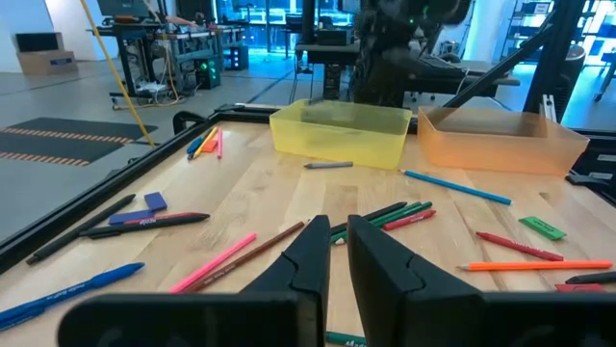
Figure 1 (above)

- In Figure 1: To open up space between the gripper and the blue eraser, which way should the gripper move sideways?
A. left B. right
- B
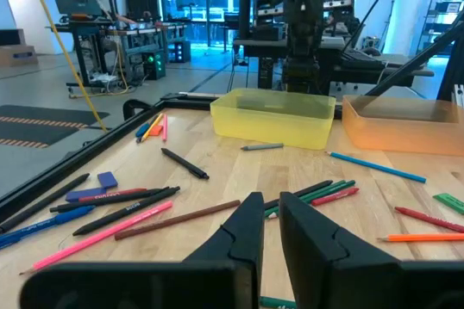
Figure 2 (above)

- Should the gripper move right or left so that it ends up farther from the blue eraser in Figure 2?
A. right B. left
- A
